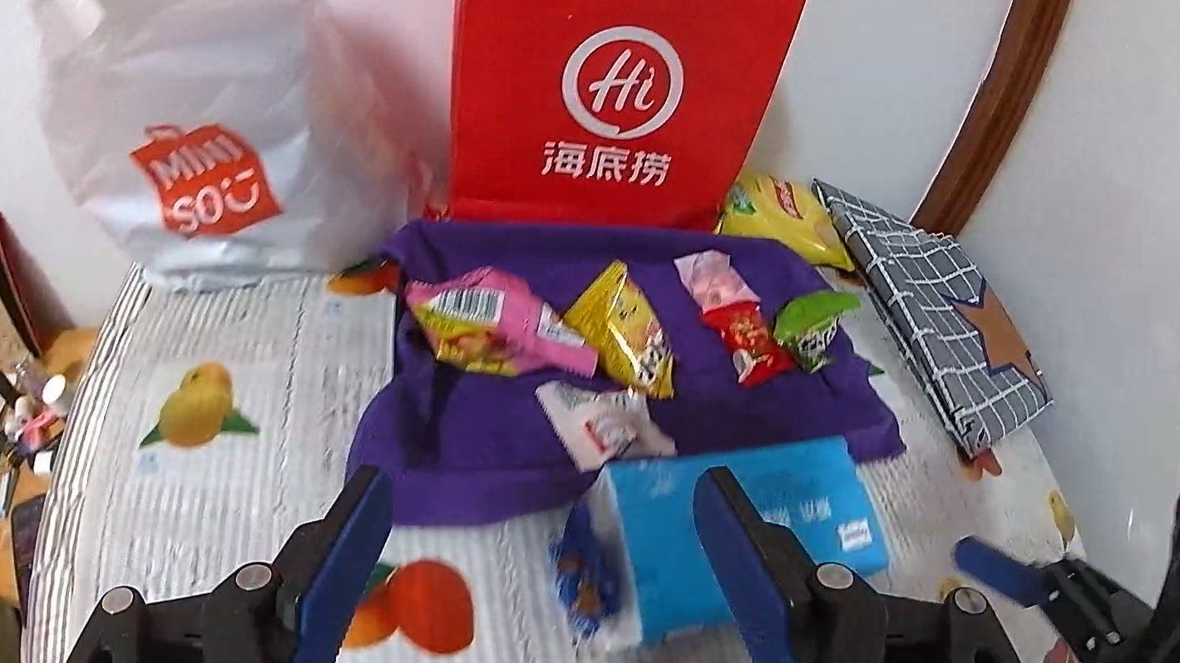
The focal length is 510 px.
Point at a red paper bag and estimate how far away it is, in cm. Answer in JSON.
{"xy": [619, 51], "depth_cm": 29.4}
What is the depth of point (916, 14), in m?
0.37
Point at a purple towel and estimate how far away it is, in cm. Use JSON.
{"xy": [471, 452], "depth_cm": 28.6}
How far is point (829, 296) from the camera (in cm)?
32.7
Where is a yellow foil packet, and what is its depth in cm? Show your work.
Location: (614, 316)
Edges: (589, 285), (672, 386)
Size in the image = sqrt((672 - 589)^2 + (386 - 285)^2) = 131 px
Actual size ≈ 8.2 cm
Distance from the camera = focal length * actual size / size in the image = 510 * 8.2 / 131 = 31.9 cm
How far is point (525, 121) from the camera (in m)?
0.33
